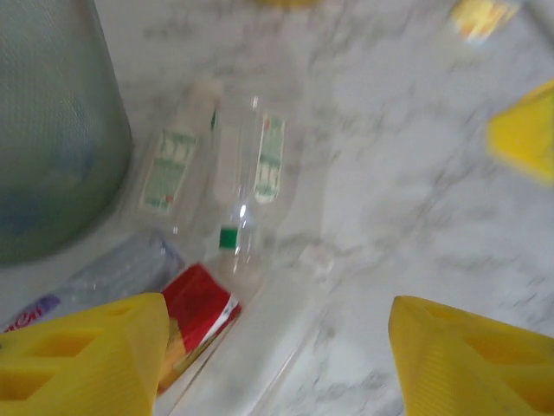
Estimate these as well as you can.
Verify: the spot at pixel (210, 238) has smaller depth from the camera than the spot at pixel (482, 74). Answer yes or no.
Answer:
Yes.
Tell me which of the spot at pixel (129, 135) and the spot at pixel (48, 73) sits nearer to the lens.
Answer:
spot at pixel (48, 73)
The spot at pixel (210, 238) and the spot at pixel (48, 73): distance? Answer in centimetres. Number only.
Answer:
19.9
